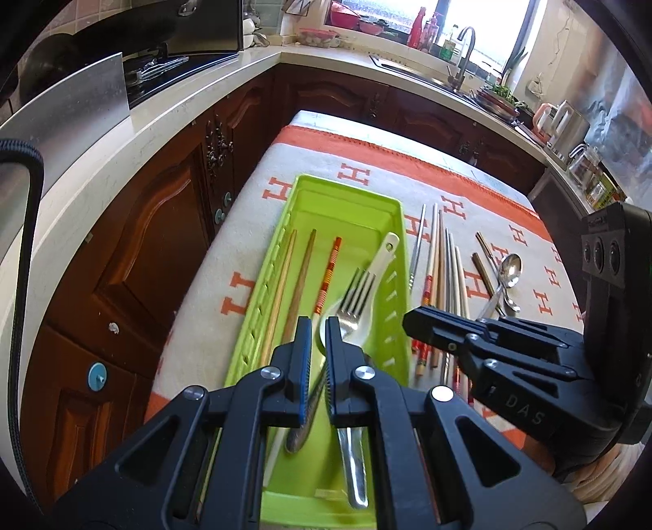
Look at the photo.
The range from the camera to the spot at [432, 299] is 25 centimetres.
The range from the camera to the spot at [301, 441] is 15 centimetres.
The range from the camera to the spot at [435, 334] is 13 centimetres.
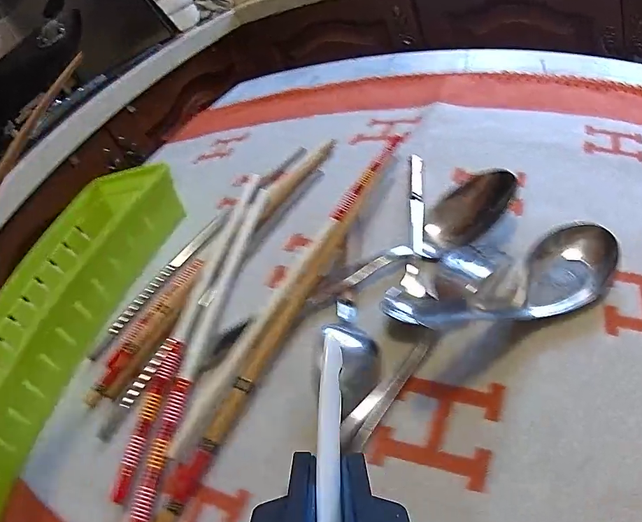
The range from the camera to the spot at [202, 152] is 42 centimetres.
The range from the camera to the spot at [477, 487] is 12 centimetres.
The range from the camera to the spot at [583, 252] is 16 centimetres.
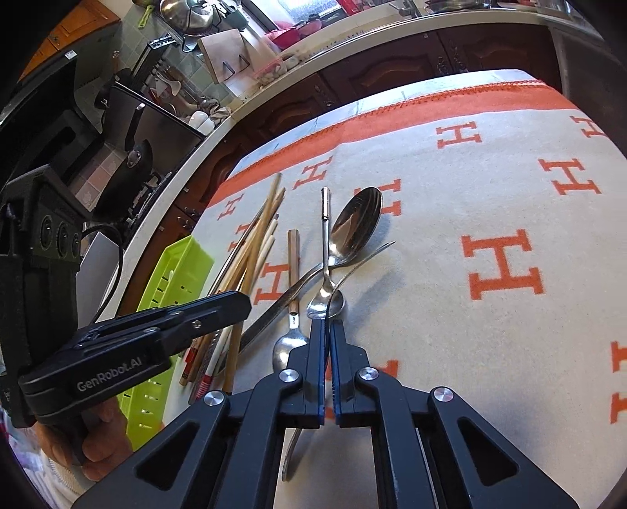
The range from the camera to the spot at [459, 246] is 14 centimetres.
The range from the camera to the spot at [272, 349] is 17 centimetres.
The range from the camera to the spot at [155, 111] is 54 centimetres.
